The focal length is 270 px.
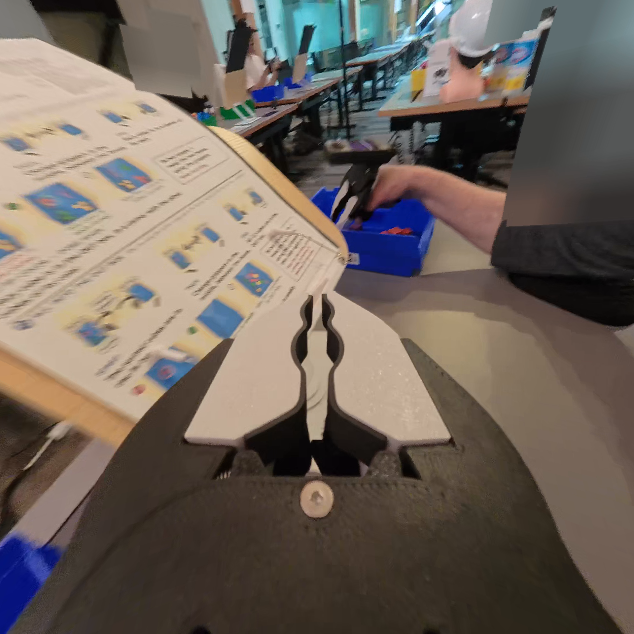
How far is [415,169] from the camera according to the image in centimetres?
49.6

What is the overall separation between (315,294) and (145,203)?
179 millimetres

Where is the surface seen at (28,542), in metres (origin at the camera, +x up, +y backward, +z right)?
(-0.208, -0.245, -0.266)

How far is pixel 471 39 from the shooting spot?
1.177 metres

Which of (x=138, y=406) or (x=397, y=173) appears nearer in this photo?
(x=138, y=406)

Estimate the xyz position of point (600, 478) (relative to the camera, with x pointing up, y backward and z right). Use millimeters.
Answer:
(-173, -285, 304)

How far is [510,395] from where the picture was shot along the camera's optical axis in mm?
361

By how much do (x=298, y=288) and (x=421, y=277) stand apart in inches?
13.93

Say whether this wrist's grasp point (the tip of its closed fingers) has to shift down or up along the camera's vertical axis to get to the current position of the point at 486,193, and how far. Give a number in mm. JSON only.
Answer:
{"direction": "up", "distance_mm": 211}

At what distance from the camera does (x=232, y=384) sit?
0.077 metres

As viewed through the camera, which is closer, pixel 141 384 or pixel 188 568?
pixel 188 568

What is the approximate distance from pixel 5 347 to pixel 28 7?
253.97 inches

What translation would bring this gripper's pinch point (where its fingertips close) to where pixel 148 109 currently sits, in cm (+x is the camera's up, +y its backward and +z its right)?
(21.2, -14.3, -18.2)

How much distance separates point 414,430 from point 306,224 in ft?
1.053

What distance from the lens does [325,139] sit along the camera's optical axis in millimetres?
3907

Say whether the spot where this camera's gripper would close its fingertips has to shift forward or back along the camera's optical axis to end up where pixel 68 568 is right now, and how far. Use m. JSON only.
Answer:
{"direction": "back", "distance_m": 0.099}

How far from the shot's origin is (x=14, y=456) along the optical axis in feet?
3.955

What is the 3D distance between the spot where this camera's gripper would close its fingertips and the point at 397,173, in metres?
0.466

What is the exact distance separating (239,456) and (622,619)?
38.4cm

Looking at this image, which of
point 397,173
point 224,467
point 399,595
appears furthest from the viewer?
point 397,173

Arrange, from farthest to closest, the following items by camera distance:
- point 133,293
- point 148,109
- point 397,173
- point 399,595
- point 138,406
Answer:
point 397,173, point 148,109, point 133,293, point 138,406, point 399,595

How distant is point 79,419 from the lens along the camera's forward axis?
16.4 cm

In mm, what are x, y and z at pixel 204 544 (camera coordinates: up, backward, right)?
(-37, -43, -18)

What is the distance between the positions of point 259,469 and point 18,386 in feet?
0.620

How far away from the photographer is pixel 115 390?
0.583ft

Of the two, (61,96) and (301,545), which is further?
(61,96)

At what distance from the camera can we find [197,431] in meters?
0.064
